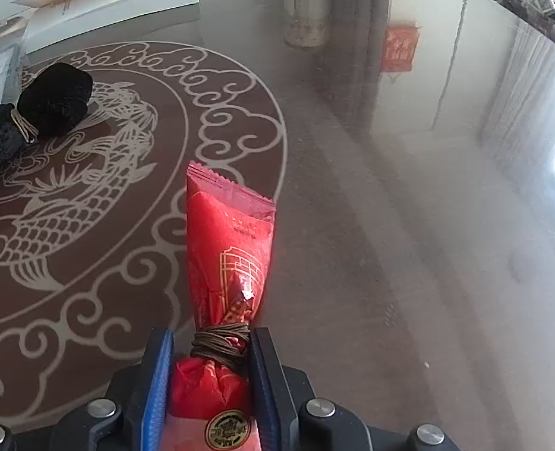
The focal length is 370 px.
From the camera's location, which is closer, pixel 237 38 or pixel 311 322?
pixel 311 322

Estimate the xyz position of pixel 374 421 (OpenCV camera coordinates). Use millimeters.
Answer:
(37, 68, 114)

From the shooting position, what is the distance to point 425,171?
7.43 inches

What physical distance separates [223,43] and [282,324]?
24.2 centimetres

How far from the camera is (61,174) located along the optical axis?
0.602 feet

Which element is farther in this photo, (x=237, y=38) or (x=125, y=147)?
(x=237, y=38)

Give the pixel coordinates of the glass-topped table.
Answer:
(409, 194)

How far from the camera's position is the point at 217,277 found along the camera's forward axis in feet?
0.375

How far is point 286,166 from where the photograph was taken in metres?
0.187

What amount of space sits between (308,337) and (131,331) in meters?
0.069

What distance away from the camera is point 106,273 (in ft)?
0.479

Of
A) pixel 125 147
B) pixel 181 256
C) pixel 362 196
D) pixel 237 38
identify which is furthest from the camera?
pixel 237 38

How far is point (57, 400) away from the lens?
0.110 meters

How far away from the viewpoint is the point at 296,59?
259mm

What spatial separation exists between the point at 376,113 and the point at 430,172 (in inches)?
2.16

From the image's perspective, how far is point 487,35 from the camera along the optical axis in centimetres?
33.4

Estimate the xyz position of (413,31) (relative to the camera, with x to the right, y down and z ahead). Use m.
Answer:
(0.145, -0.192, 0.312)
